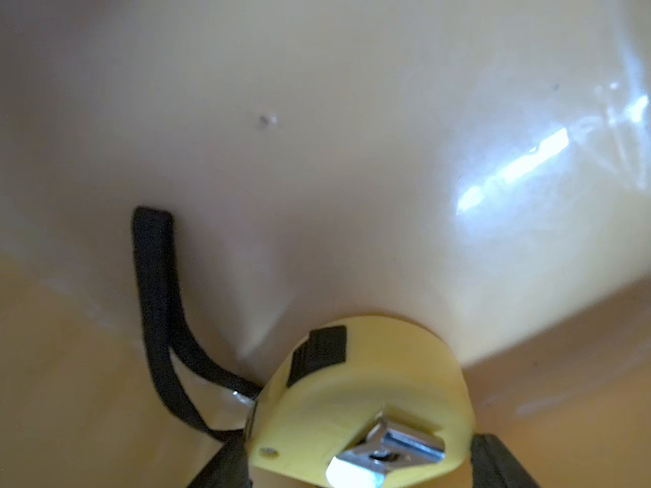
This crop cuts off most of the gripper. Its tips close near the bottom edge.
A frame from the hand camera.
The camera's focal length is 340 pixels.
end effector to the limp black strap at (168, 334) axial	1.3 cm
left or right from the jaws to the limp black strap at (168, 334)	Left
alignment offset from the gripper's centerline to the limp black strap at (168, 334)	5.1 cm to the left, 3.0 cm up
